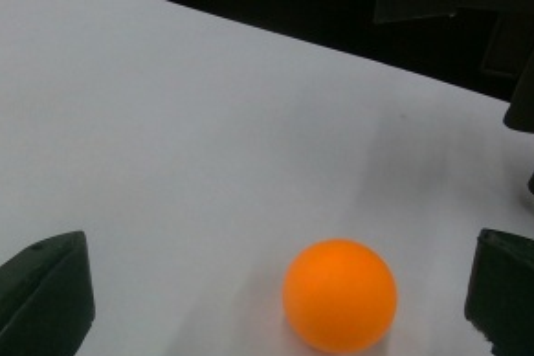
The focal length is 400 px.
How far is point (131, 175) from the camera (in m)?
0.21
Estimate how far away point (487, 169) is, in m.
0.25
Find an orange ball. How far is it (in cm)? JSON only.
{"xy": [340, 294], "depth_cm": 12.8}
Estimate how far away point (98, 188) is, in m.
0.20
